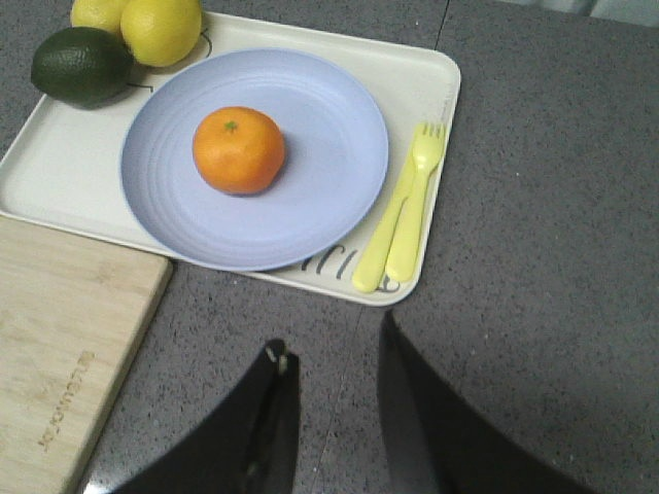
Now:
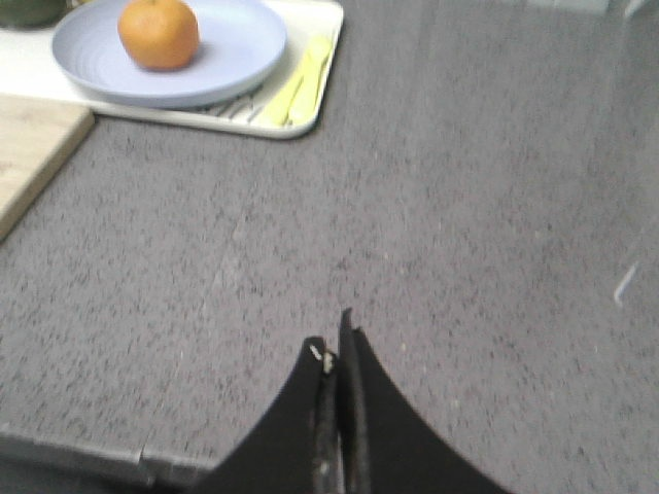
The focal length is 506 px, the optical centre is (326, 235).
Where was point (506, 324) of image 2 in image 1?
out of view
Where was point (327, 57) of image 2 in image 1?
[436, 166]
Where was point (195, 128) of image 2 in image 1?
[280, 280]
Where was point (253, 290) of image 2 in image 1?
out of view
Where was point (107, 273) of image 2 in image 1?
out of view
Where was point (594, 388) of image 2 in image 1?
out of view
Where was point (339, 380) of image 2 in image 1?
on the gripper
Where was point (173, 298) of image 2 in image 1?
out of view
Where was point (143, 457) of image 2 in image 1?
out of view
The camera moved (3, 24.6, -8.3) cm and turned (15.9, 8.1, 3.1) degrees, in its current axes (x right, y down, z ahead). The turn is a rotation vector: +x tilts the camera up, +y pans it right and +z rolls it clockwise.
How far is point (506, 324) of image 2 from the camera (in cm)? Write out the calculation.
Same point in image 1: out of view, so can't triangulate
Depth: about 33.0 cm
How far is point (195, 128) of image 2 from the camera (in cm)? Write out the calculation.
Same point in image 1: (280, 280)
Lens distortion: small
With the camera's turn undone = (280, 280) rotated by (-15.9, -8.1, -3.1) degrees = (207, 437)
Disparity in y = 437 - 128 = 309 px
Pixels from centre = 437 - 235 = 202 px
Depth = (focal length * move down - pixels from centre * move ahead) / disparity = (506 * 24.6 - 202 * (-8.3)) / 309 = (12447.6 - (-1676.6)) / 309 = 14124.2 / 309 = 45.7 cm
